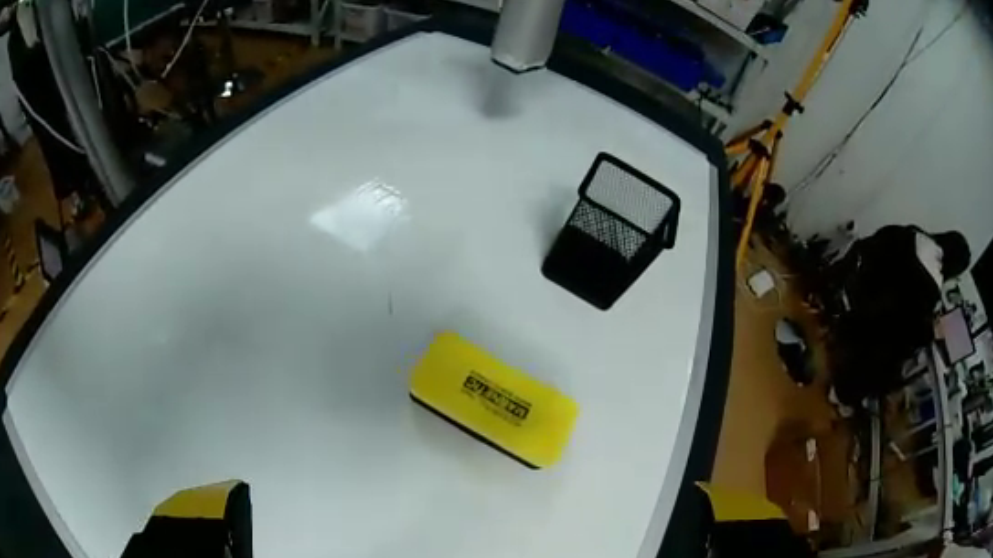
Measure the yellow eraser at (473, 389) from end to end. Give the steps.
Real span ≈ 10.9 cm
Endpoints: (420, 360), (566, 441)
Span in the image = √((566 - 420)² + (441 - 360)²) = 167 px
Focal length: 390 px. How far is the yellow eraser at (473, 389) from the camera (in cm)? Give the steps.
Depth = focal length · real span / span in the image = 390 · 10.9 / 167 = 25.5 cm
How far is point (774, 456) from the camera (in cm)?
110.1
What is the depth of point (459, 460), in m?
0.25
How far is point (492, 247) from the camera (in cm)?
33.8
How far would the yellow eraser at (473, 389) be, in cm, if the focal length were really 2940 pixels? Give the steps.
Depth = focal length · real span / span in the image = 2940 · 10.9 / 167 = 191.9 cm
